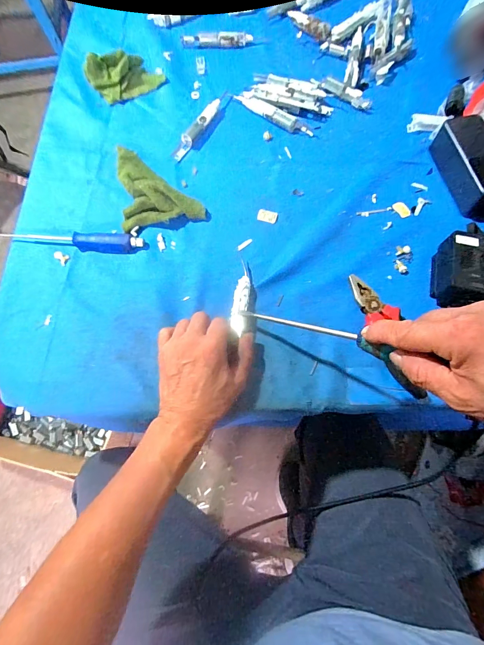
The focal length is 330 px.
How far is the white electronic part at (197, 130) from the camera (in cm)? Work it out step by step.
Edge pixels: (219, 99), (174, 158)
True size ≈ 11.3 cm
Apparent size = √((219 - 174)² + (158 - 99)²) = 74 px
Distance = focal length · true size / apparent size = 330 · 11.3 / 74 = 50.4 cm
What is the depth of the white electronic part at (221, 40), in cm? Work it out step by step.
Edge pixels: (181, 39), (253, 39)
True size ≈ 12.5 cm
Apparent size = 253 - 181 = 72 px
Distance = focal length · true size / apparent size = 330 · 12.5 / 72 = 57.3 cm
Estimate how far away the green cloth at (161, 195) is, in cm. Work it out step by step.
Edge pixels: (122, 213), (208, 213)
True size ≈ 11.8 cm
Apparent size = 208 - 122 = 86 px
Distance = focal length · true size / apparent size = 330 · 11.8 / 86 = 45.3 cm
